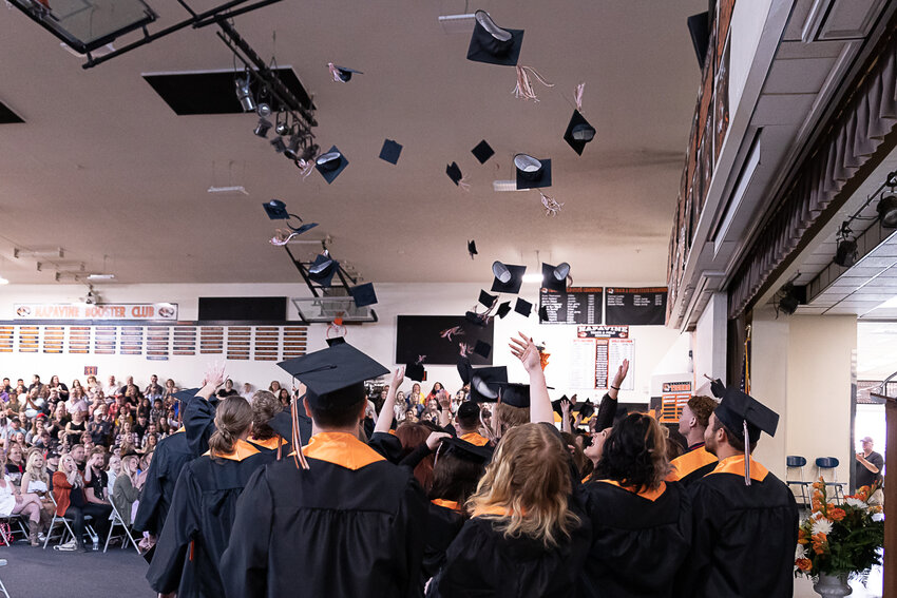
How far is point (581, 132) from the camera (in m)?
5.383
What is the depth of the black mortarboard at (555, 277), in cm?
725.2
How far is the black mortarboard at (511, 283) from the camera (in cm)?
680.7
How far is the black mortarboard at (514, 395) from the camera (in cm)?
372.5
